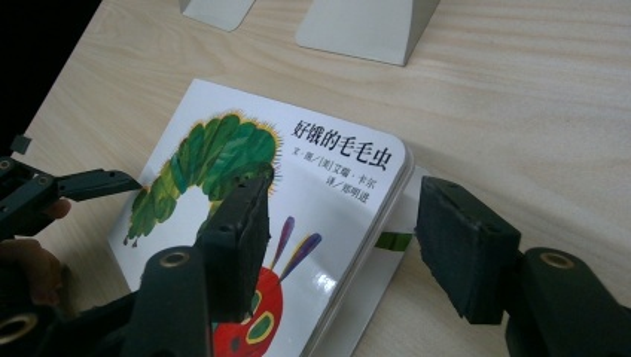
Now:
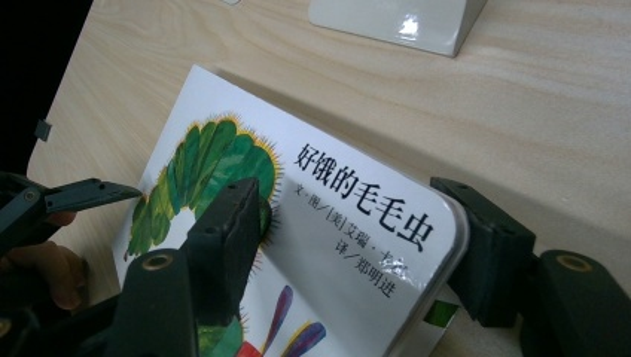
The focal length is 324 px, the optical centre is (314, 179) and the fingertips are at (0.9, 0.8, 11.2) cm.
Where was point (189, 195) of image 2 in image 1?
[196, 176]
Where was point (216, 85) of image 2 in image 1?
[217, 91]
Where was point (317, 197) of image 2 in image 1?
[311, 153]
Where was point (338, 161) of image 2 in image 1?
[325, 127]
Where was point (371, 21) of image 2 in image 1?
[344, 43]
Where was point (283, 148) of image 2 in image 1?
[282, 126]
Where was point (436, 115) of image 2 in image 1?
[393, 105]
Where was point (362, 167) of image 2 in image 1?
[343, 128]
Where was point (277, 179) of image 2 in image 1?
[278, 147]
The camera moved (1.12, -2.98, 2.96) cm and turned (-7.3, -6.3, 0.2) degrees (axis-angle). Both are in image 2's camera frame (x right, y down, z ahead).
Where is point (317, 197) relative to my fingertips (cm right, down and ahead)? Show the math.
In image 1: (311, 153)
Lens distortion: small
Without the rotation = (311, 153) rotated by (7.3, 6.3, -0.2) degrees = (347, 110)
Parallax in y = 110 - 197 = -87 px
Pixels from centre = 110 - 179 = -69 px
Depth = (focal length · move down - pixels from centre · move ahead) / parallax = (324 · (-2.98) - (-69) · 2.96) / (-87) = (-965.52 - (-204.24)) / (-87) = -761.28 / (-87) = 8.8 cm
Right of the camera = (x - centre x) · depth / focal length = (317 - 314) · 8.8 / 324 = 0.1 cm
Down from the camera = (y - centre y) · depth / focal length = (197 - 179) · 8.8 / 324 = 0.5 cm
Offset = (right, down, depth) - fingertips = (0.1, 0.5, 8.8) - (0.9, 0.8, 11.2) = (-0.8, -0.3, -2.4) cm
If I closed now, would that point be between the fingertips? maybe
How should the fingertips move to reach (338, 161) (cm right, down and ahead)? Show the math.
In image 1: (325, 127)
Lens distortion: small
Without the rotation = (325, 127) rotated by (7.3, 6.3, -0.2) degrees = (362, 83)
Parallax in y = 83 - 161 = -78 px
Pixels from centre = 83 - 179 = -96 px
Depth = (focal length · move down - pixels from centre · move ahead) / parallax = (324 · (-2.98) - (-96) · 2.96) / (-78) = (-965.52 - (-284.16)) / (-78) = -681.36 / (-78) = 8.7 cm
Right of the camera = (x - centre x) · depth / focal length = (338 - 314) · 8.7 / 324 = 0.6 cm
Down from the camera = (y - centre y) · depth / focal length = (161 - 179) · 8.7 / 324 = -0.5 cm
Offset = (right, down, depth) - fingertips = (0.6, -0.5, 8.7) - (0.9, 0.8, 11.2) = (-0.3, -1.3, -2.5) cm
If I closed now, would that point be between the fingertips? no
